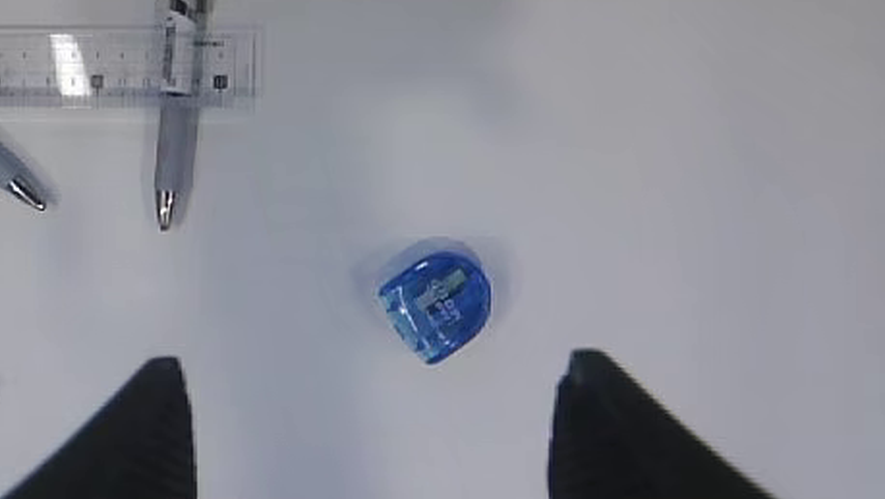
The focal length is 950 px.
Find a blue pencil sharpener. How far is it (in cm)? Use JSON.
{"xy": [437, 304], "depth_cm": 36.2}
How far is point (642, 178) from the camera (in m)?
0.37
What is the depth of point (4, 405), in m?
0.39
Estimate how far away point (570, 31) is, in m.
0.38
